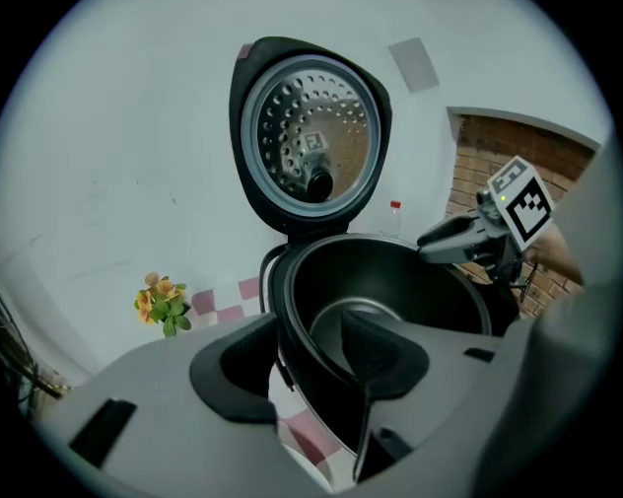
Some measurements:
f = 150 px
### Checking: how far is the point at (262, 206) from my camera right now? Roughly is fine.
Approximately 0.17 m.

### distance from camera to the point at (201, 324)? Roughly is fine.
Roughly 0.27 m from the viewpoint.

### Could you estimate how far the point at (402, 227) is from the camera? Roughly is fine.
That's 0.66 m.

